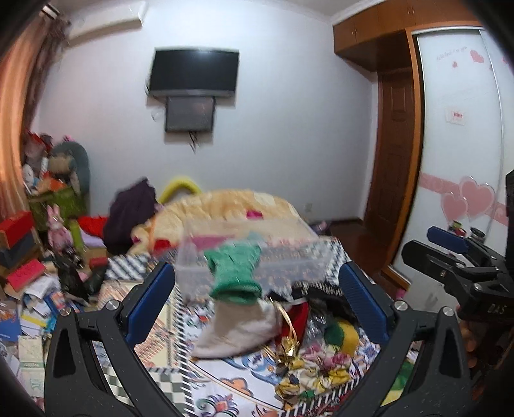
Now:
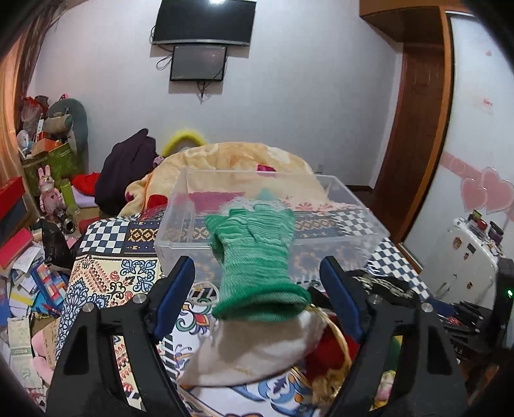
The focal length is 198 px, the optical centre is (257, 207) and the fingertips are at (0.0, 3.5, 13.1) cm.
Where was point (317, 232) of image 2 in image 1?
[289, 261]
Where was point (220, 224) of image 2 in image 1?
[213, 254]
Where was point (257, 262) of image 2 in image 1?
[233, 272]
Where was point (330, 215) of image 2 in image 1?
[301, 248]
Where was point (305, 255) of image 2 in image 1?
[277, 277]
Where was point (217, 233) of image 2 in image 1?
[212, 258]
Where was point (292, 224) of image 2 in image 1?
[259, 252]
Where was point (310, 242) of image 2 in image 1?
[281, 268]
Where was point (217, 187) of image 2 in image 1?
[211, 231]
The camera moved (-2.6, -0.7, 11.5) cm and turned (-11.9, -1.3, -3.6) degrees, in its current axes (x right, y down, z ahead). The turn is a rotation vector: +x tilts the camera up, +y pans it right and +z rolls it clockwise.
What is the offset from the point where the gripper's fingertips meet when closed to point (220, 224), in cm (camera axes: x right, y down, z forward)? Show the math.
In image 1: (213, 254)
Lens distortion: too large to triangulate
Estimated depth ≈ 14.4 cm
Right of the camera = (x - centre x) · depth / focal length = (220 - 257) · 14.4 / 198 = -2.7 cm
Down from the camera = (y - centre y) · depth / focal length = (224 - 207) · 14.4 / 198 = 1.2 cm
From the fingertips = (right, down, depth) - fingertips = (-2.7, 1.2, 14.4) - (0.0, 3.5, 13.1) = (-2.7, -2.3, 1.3) cm
Would closing now pinch that exact spot? no
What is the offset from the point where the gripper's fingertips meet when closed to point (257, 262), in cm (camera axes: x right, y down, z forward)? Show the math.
In image 1: (233, 272)
Lens distortion: too large to triangulate
Estimated depth ≈ 11.8 cm
Right of the camera = (x - centre x) · depth / focal length = (257 - 257) · 11.8 / 198 = 0.0 cm
Down from the camera = (y - centre y) · depth / focal length = (262 - 207) · 11.8 / 198 = 3.3 cm
From the fingertips = (right, down, depth) - fingertips = (0.0, 3.3, 11.8) - (0.0, 3.5, 13.1) = (0.0, -0.2, -1.3) cm
Would closing now pinch that exact spot? yes
